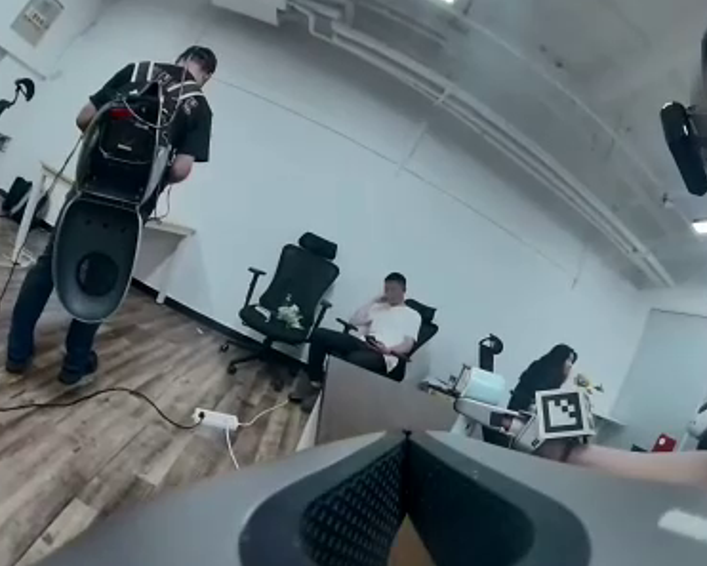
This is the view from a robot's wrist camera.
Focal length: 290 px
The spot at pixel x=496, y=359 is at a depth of 2.69 m.
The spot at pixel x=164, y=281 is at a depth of 2.48 m.
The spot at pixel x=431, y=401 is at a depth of 0.75 m.
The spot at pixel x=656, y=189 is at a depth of 2.24 m.
